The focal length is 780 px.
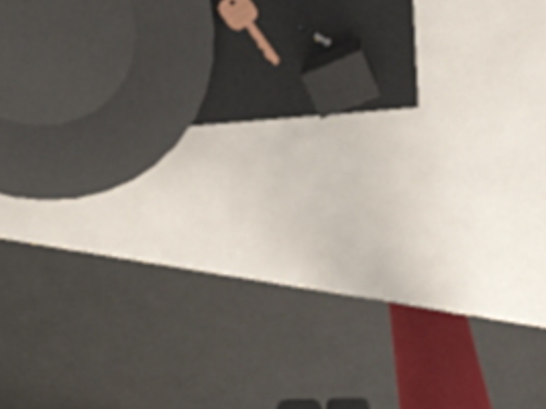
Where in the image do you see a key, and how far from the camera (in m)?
[245, 17], 0.543 m

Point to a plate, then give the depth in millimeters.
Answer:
[11, 3], 553 millimeters

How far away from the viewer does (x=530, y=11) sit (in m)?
0.526

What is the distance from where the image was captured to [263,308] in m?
1.680

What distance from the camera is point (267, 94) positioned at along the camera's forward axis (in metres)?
0.568

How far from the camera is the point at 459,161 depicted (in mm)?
576

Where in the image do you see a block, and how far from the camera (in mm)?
(339, 78), 521 mm

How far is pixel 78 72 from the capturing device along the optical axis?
569 mm
